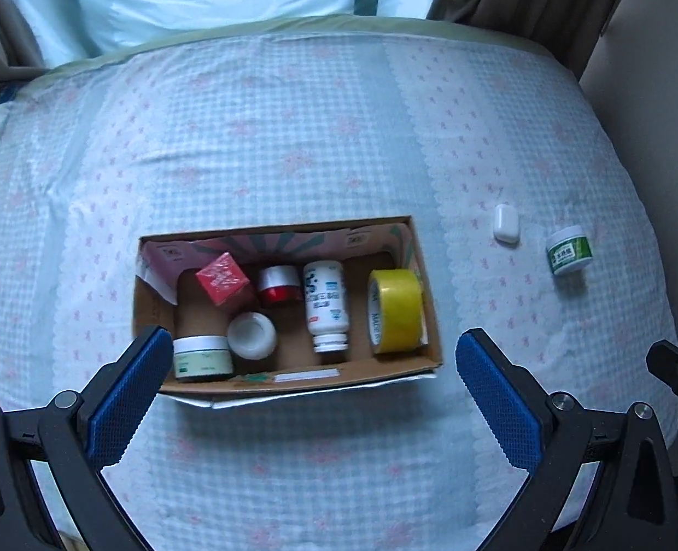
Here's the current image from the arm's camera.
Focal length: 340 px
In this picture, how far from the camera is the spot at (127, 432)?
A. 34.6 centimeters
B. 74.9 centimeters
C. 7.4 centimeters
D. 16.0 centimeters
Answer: C
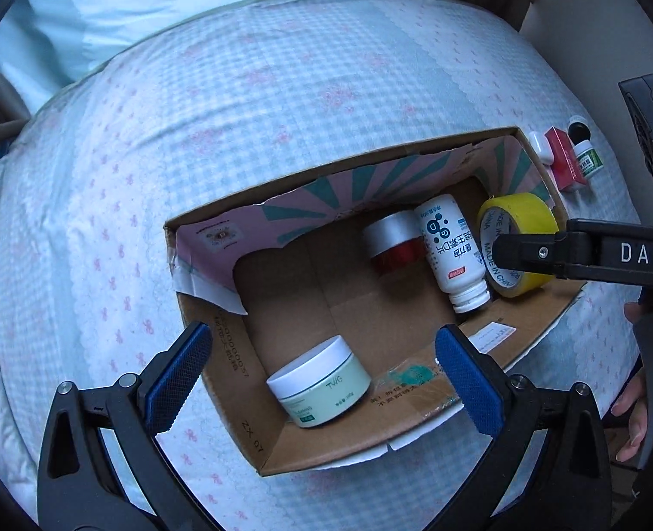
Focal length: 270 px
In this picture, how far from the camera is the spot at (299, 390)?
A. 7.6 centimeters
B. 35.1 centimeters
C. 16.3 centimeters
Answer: C
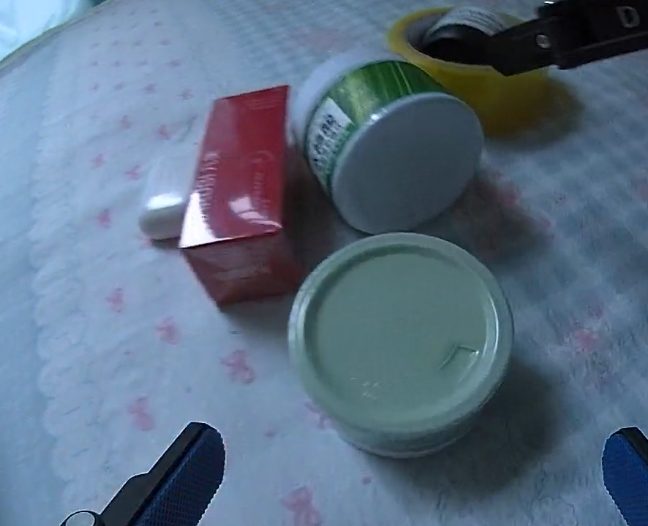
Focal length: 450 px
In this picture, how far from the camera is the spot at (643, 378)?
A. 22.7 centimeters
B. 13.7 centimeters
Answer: B
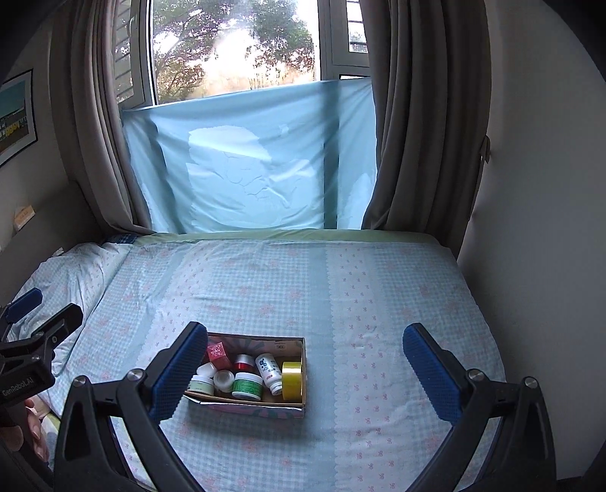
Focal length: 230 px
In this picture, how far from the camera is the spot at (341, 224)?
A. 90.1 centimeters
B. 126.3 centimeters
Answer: B
